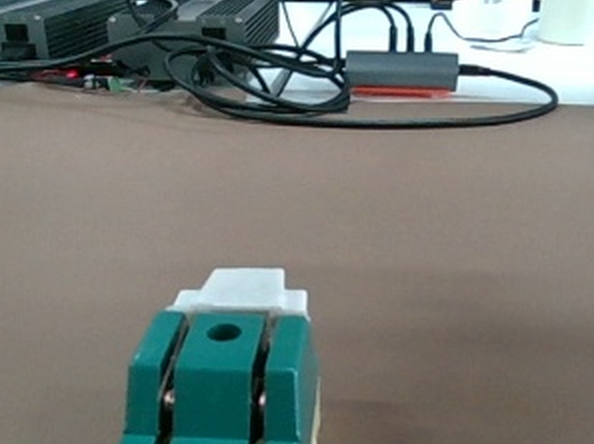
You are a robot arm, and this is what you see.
- Distance of the spot at [305, 233] from camera < 54 centimetres?
= Yes
- Say how far the spot at [347, 243] is from the spot at [305, 233]. [cm]
= 2.4
- How far is the spot at [347, 243] from me, looking through this camera in cm?
= 36.6
- Note to self: check how much farther the spot at [545, 41] is from the camera than the spot at [219, 151]. [cm]
= 42.8
- I need to know if the spot at [349, 177] is closer than 80 centimetres to the camera.
= Yes
- Tell me how far into the scene the spot at [353, 97] sits, measured from the camera. [cm]
= 63.7
